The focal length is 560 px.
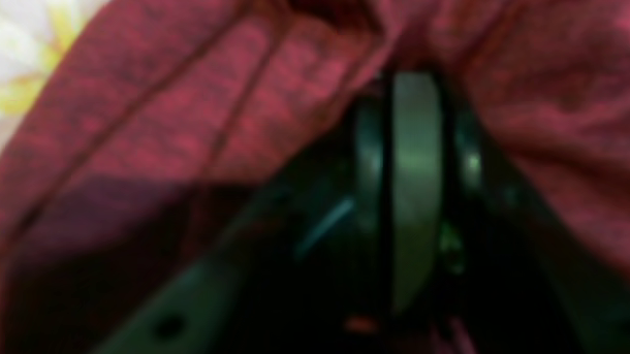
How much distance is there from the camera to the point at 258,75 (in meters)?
0.108

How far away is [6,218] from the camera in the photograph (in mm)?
103

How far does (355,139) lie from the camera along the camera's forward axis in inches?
3.77

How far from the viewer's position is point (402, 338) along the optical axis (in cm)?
10.3

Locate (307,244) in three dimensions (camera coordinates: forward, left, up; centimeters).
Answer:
(8.1, 0.1, -0.9)

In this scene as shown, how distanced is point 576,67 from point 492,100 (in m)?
0.022

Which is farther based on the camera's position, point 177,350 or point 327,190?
point 327,190

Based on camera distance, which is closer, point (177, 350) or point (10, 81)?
point (177, 350)

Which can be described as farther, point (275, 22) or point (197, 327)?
point (275, 22)

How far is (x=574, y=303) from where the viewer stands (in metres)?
0.063

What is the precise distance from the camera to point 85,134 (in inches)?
4.13

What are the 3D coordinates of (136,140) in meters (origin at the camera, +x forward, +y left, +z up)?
(0.102, 0.030, 0.006)

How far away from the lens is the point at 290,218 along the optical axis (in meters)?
0.082

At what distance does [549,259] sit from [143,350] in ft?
0.161

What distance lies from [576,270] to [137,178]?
0.072 m

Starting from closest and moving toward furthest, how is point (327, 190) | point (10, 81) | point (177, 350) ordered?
point (177, 350)
point (327, 190)
point (10, 81)

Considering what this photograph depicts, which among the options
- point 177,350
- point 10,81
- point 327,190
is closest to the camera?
point 177,350

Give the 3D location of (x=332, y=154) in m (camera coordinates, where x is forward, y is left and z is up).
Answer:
(0.095, -0.003, 0.004)

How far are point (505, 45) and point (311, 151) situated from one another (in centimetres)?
5.4

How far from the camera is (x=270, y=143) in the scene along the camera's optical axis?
0.351ft

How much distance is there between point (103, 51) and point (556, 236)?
84mm

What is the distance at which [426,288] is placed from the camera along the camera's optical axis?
9.7 centimetres

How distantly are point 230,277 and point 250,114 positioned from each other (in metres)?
0.041
